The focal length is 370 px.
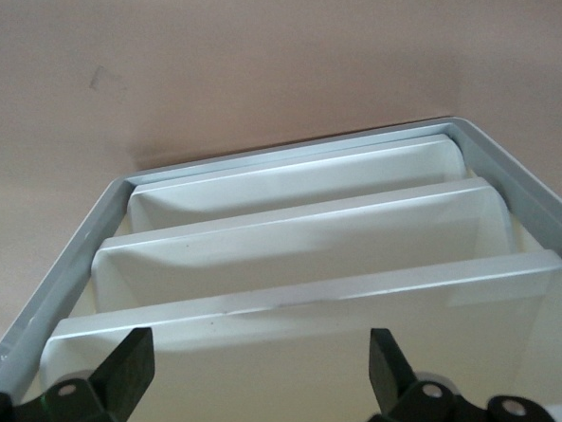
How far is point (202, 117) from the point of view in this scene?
0.28 m

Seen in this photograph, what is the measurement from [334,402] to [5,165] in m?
0.32

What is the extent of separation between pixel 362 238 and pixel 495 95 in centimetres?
15.6

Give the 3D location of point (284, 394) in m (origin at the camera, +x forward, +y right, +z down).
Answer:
(0.223, 0.002, 0.112)

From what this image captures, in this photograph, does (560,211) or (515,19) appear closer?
(560,211)

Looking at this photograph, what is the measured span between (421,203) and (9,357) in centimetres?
22.9

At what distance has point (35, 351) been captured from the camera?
0.587 ft

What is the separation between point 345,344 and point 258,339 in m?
0.05

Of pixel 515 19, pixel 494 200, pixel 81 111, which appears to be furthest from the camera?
pixel 81 111

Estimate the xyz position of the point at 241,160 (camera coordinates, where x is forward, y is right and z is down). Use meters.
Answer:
(0.291, -0.031, -0.040)

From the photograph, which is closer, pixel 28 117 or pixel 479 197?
pixel 479 197

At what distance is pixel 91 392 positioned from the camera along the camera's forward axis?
0.11m

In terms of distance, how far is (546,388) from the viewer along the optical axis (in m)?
0.20

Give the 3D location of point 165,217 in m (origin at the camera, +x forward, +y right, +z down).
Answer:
(0.305, -0.096, 0.005)

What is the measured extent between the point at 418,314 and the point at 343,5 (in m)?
0.20

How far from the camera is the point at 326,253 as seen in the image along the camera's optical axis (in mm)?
245

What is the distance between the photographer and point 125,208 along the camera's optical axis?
28.6cm

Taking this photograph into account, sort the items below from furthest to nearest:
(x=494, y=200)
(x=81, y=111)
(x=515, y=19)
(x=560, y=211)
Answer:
(x=81, y=111) > (x=515, y=19) > (x=494, y=200) > (x=560, y=211)

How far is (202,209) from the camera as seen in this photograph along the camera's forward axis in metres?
0.30

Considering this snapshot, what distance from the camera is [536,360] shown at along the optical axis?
0.20 metres

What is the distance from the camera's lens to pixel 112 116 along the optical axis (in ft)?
0.93

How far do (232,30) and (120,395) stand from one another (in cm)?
22.4

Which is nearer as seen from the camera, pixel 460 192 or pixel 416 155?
pixel 460 192
